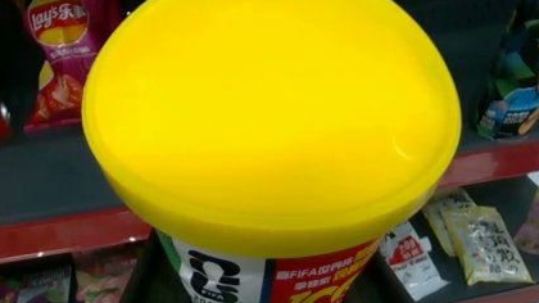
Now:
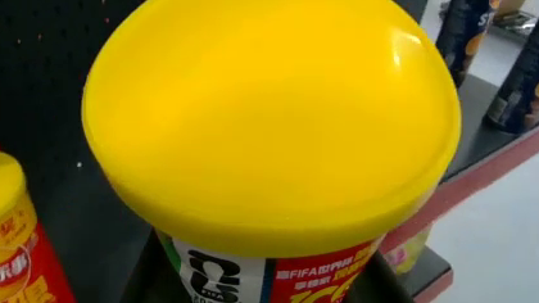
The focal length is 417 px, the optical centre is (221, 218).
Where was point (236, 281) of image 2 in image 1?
on the gripper
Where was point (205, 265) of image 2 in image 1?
on the gripper
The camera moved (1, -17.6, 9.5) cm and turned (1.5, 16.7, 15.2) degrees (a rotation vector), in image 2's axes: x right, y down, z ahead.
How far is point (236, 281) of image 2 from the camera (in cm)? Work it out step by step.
Same point in image 1: it moves with the camera, so can't triangulate
Depth by eye: about 7.0 cm
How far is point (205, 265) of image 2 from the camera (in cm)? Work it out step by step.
Same point in image 1: it moves with the camera, so can't triangulate
Depth by eye: about 6.8 cm
